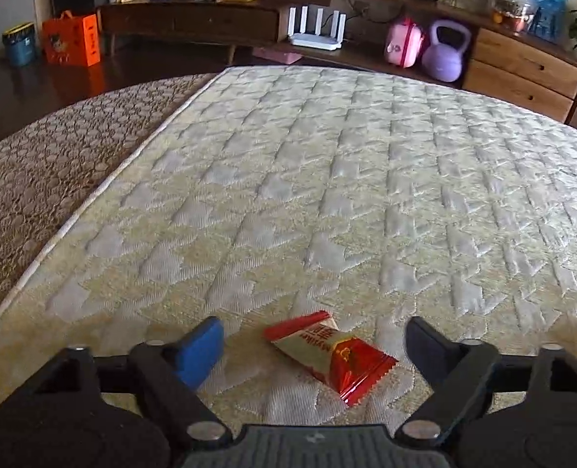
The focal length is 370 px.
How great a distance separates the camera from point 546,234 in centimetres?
23.6

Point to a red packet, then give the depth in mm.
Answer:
(332, 357), 141 mm

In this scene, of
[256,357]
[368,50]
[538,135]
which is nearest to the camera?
[256,357]

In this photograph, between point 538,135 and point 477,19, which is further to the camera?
point 477,19

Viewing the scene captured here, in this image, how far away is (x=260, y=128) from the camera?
1.015 feet

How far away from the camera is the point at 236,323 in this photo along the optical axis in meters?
0.175

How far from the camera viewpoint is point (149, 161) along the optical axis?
0.266m

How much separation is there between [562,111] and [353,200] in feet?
4.987

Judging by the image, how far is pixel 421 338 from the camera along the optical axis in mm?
118

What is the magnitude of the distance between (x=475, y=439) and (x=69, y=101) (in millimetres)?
1904

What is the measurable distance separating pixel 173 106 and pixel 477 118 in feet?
1.100

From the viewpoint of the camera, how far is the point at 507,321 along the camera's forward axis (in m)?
0.180

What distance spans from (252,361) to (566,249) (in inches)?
9.67

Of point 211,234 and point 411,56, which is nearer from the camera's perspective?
point 211,234

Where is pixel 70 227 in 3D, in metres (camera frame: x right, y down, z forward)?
(-0.146, -0.004, 0.214)

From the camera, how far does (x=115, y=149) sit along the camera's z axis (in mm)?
288

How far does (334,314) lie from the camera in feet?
0.597

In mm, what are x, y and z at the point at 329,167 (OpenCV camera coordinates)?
(31, -50, 273)
